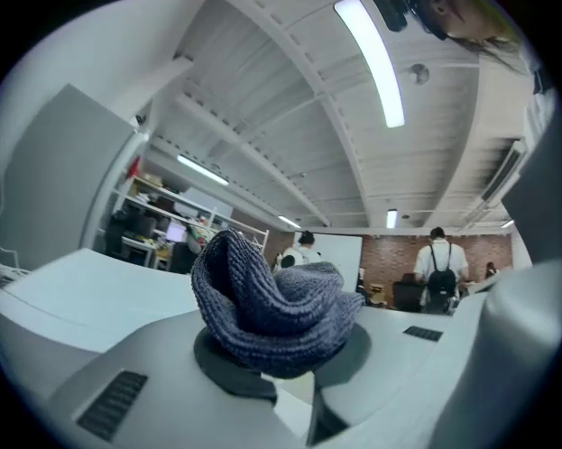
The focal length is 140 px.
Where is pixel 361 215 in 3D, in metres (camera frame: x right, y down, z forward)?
(2.525, -0.298, 3.925)

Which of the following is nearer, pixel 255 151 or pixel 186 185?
pixel 255 151

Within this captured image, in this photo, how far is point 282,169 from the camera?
2.810 metres

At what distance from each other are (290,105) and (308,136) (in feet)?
1.873

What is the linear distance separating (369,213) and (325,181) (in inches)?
65.18

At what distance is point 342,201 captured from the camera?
11.440ft

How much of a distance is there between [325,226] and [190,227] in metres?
4.741

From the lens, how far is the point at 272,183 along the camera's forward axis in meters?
3.404

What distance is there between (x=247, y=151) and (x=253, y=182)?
1345 mm

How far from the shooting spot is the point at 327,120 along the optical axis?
151.0 cm

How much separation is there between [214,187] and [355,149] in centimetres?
349.4

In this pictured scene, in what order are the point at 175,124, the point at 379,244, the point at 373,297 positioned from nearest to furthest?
the point at 175,124
the point at 373,297
the point at 379,244

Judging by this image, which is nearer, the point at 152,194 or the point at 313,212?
the point at 152,194

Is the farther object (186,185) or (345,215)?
(345,215)

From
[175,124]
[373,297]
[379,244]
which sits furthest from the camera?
[379,244]

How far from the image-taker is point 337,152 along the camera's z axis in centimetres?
202.0

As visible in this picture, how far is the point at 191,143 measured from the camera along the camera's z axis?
2310 mm

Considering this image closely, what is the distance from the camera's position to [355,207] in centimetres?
363.4

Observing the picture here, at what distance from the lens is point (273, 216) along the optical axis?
5.279 meters

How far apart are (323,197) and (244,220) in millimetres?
2900

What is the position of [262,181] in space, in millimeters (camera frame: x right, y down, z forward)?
(-465, -1111, 3404)

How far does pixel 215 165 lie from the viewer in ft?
7.954

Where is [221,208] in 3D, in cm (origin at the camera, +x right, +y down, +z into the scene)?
(-207.2, -55.2, 448.4)
